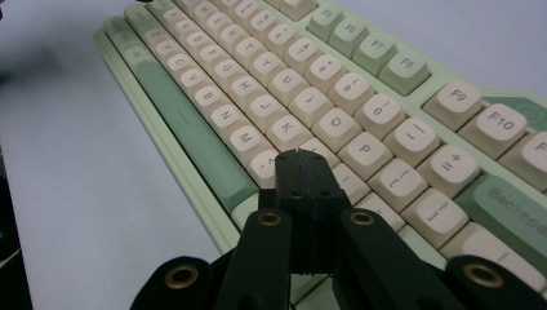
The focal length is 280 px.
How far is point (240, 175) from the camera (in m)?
0.132
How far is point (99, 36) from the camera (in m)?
0.215
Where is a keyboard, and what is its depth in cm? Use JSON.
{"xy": [256, 79], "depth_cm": 16.5}
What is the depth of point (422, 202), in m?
0.109
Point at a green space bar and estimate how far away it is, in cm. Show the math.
Position in the image: (225, 175)
Endpoints: (180, 142), (206, 122)
Size in the image = sqrt((206 - 180)**2 + (142 - 122)**2) = 33 px
Real size ~ 1.7 cm
Depth = focal length * real size / size in the image = 280 * 1.7 / 33 = 14.4 cm
